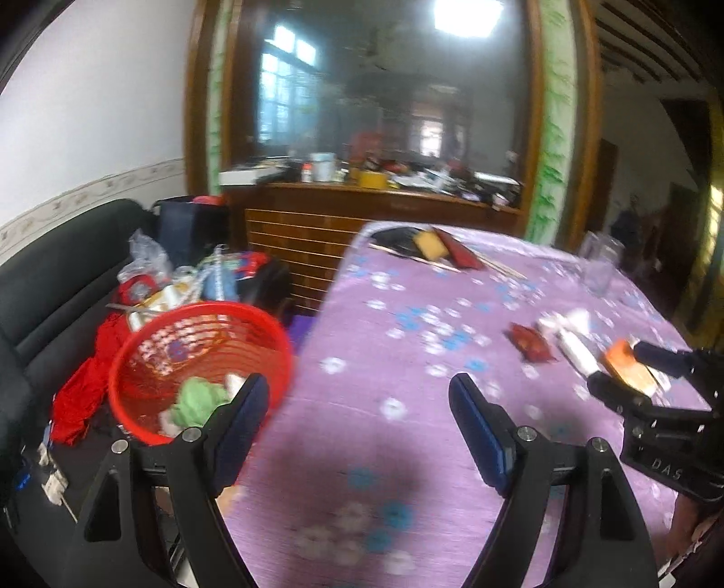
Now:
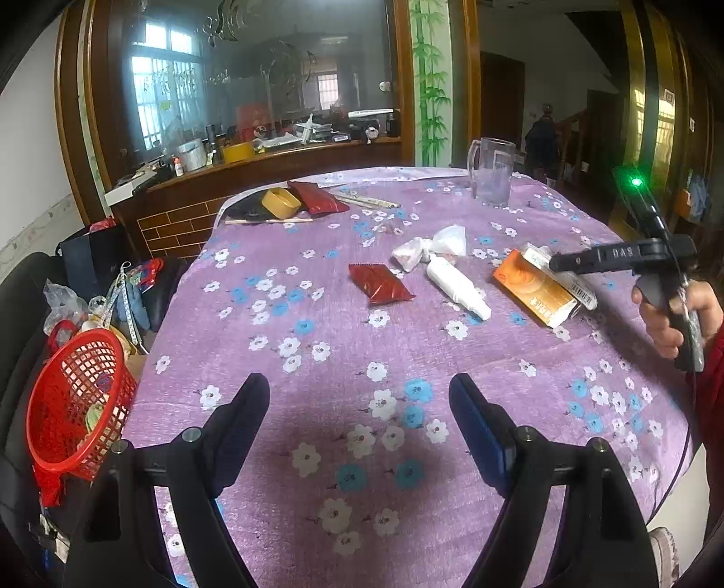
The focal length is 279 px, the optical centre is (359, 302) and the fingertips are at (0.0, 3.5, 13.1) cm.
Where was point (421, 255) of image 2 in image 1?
[557, 328]
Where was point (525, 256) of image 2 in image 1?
[630, 346]
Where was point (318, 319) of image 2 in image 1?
[487, 362]
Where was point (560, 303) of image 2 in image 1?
[646, 384]
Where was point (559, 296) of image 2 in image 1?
[646, 380]
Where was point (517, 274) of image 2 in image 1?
[623, 359]
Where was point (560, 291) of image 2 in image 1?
[648, 376]
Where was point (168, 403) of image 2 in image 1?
[345, 406]
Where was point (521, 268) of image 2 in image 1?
[626, 354]
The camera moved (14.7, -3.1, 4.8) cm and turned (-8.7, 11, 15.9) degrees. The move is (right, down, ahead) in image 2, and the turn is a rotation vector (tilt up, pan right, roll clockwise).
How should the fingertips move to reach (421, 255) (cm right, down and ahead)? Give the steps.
Match in image 1: (557, 328)
Lens distortion: too large to triangulate
Depth ≈ 35.1 cm
Right of the camera ≈ 7.9 cm
Down from the camera ≈ -6.1 cm
From the fingertips = (right, down, depth) − fingertips = (7.9, -6.1, 35.1) − (0.0, 3.5, 13.1) = (7.9, -9.6, 22.0) cm
Between the fingers? no
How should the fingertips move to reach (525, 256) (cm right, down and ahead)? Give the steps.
Match in image 1: (630, 346)
Lens distortion: too large to triangulate
Depth ≈ 28.7 cm
Right of the camera ≈ 19.7 cm
Down from the camera ≈ -5.4 cm
From the fingertips = (right, down, depth) − fingertips = (19.7, -5.4, 28.7) − (0.0, 3.5, 13.1) = (19.7, -8.9, 15.6) cm
Between the fingers? no
